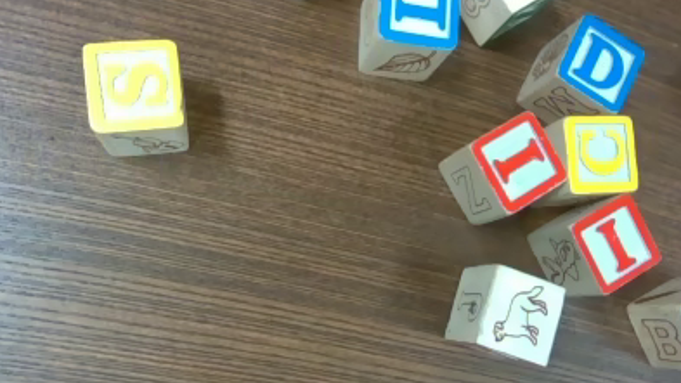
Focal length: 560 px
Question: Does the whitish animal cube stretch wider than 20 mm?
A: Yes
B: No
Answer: A: Yes

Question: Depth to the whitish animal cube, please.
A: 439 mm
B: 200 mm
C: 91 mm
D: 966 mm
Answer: B: 200 mm

